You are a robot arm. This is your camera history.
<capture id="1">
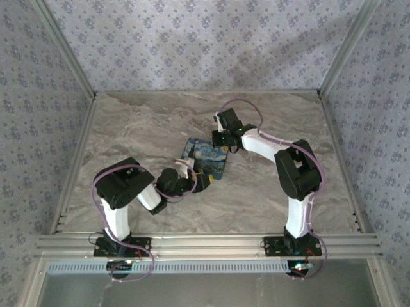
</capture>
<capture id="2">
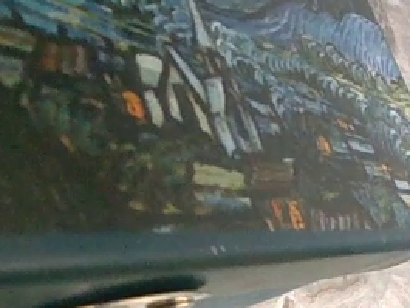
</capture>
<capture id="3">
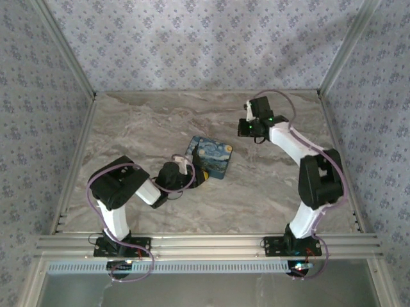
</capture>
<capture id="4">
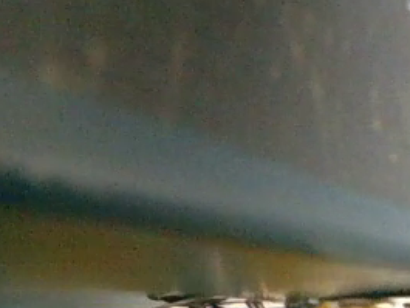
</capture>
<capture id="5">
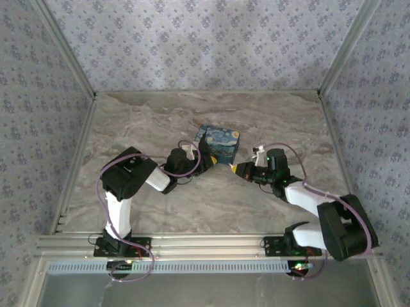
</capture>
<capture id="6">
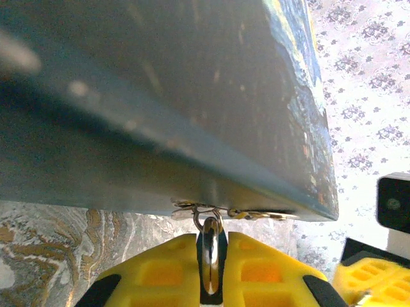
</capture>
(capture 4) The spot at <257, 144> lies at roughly 50 mm from the camera.
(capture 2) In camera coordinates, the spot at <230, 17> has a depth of 83 mm.
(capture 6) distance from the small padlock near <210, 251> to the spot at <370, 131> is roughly 625 mm
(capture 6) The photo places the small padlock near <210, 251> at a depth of 73 mm.
